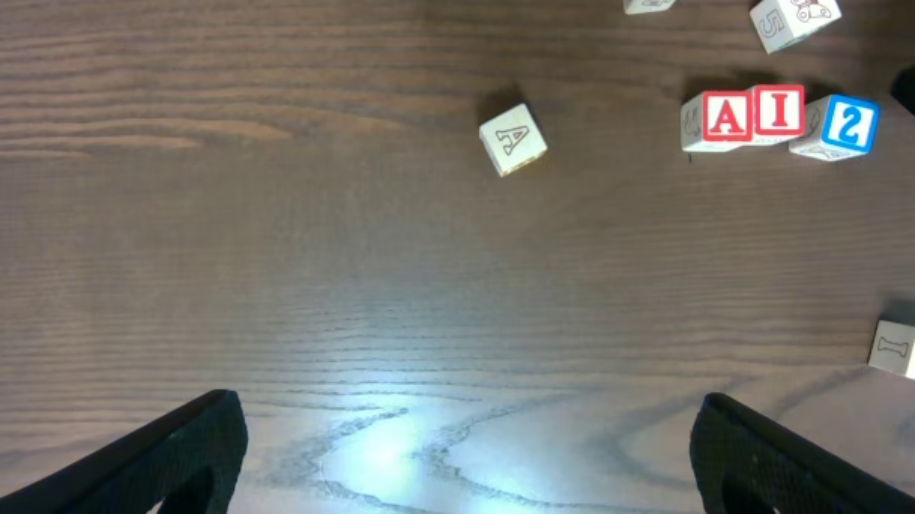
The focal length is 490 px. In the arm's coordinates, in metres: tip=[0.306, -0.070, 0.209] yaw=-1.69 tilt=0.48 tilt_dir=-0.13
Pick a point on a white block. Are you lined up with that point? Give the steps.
White block: at (905, 350)
Going straight down, the gripper lands at: (459, 303)
Offset right in the image ≈ 0.265 m
Offset up in the image ≈ -0.023 m
Image right, in the arm's axes = (cos(yaw), sin(yaw)) = (cos(-1.69), sin(-1.69)) = (-0.119, -0.993)
Image up, in the arm's axes = (-sin(yaw), cos(yaw)) = (0.993, -0.119)
Move = offset right × image right + offset up × image up = 0.265 × (-0.119, -0.993) + (-0.023) × (0.993, -0.119) = (-0.054, -0.260) m
Target = tip + move = (0.306, -0.070) + (-0.054, -0.260) = (0.252, -0.330) m
Length of the move = √((-0.054)² + (-0.260)²) = 0.266 m
Lined up (within 0.02 m)? 0.266 ≥ 0.02, so no
